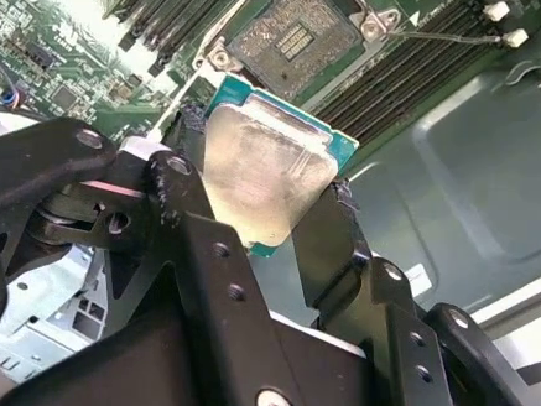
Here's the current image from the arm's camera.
In this image, which is closer: the cpu at (260, 176) or the spot at pixel (233, 348)?
Options: the spot at pixel (233, 348) | the cpu at (260, 176)
the spot at pixel (233, 348)
Please report the distance between the lens and the spot at pixel (500, 166).
Options: 9.8 inches | 5.1 inches
9.8 inches
How much extra depth does the spot at pixel (529, 107) have over the spot at pixel (185, 318)?
Options: 3.8 inches | 2.0 inches | 1.0 inches | 7.3 inches
7.3 inches
Which is nearer to us in this shot, the spot at pixel (277, 14) or the spot at pixel (69, 177)?
Options: the spot at pixel (69, 177) | the spot at pixel (277, 14)
the spot at pixel (69, 177)
Estimate the distance that separates the spot at pixel (500, 166) and the cpu at (260, 176).
Options: 6.1 inches | 3.3 inches
6.1 inches
What's the straight distance from the spot at pixel (529, 107) over to the spot at pixel (277, 14)?
Options: 1.3 inches | 2.7 inches | 5.5 inches | 11.3 inches
5.5 inches
How far is the spot at pixel (427, 207) from me, looking through this camera?
Options: 10.4 inches | 5.3 inches
10.4 inches
